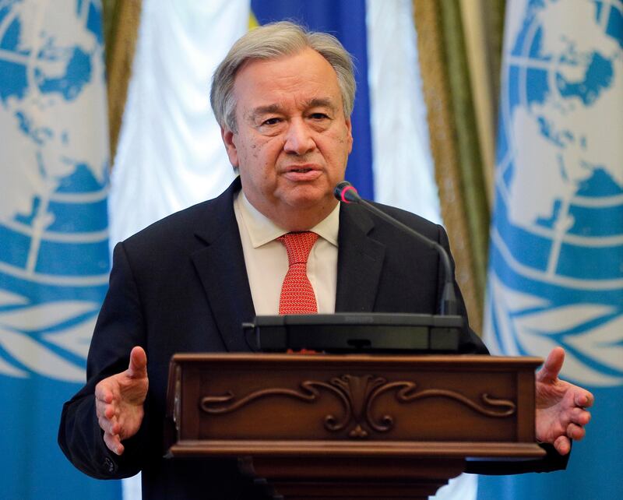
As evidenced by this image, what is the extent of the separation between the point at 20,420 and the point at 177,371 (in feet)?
13.2

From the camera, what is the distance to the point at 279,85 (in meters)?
5.14

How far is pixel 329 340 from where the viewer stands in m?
3.38

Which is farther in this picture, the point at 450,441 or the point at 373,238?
the point at 373,238

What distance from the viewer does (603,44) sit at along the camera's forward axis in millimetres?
7590

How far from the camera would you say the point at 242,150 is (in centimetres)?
527

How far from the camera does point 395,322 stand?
11.1ft

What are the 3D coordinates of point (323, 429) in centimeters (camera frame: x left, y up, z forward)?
(-2, -31, 332)

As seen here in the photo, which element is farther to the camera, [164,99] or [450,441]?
[164,99]

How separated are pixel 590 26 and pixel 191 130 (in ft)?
5.77

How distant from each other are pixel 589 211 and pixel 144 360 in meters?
4.07

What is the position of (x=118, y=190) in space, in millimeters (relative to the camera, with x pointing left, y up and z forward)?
(805, 249, 8102)

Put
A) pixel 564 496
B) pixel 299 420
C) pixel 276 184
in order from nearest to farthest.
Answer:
pixel 299 420 < pixel 276 184 < pixel 564 496

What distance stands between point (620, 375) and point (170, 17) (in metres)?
2.47

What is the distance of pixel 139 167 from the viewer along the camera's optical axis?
26.7ft

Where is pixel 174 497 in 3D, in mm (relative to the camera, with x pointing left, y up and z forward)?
(321, -577, 4527)

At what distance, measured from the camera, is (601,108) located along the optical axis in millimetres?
7551

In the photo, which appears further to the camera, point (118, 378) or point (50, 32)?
point (50, 32)

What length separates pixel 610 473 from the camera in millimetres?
7395

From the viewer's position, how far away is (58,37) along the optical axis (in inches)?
298

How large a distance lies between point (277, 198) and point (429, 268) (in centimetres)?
44

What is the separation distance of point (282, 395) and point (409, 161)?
5026mm

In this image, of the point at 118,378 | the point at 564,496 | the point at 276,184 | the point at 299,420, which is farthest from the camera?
the point at 564,496
